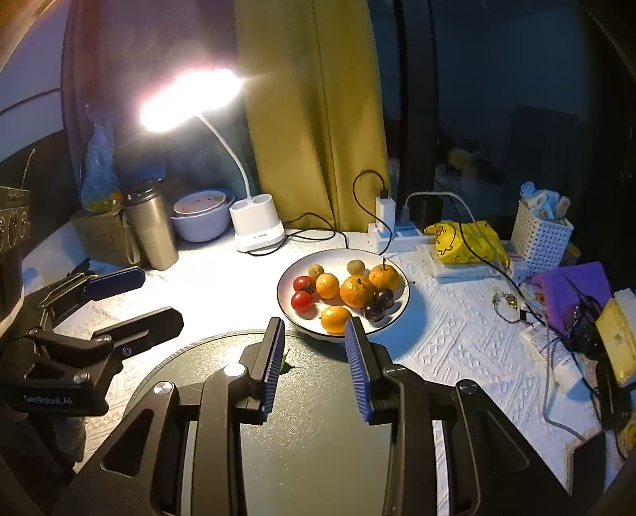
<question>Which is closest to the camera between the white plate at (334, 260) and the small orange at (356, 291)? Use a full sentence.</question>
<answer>Between the white plate at (334, 260) and the small orange at (356, 291), the one closer to the camera is the small orange.</answer>
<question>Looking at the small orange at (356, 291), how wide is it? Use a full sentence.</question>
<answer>The real width of the small orange at (356, 291) is roughly 4.1 cm.</answer>
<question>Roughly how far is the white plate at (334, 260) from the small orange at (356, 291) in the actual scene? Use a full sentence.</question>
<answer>The distance separating the white plate at (334, 260) and the small orange at (356, 291) is roughly 10.3 cm.</answer>
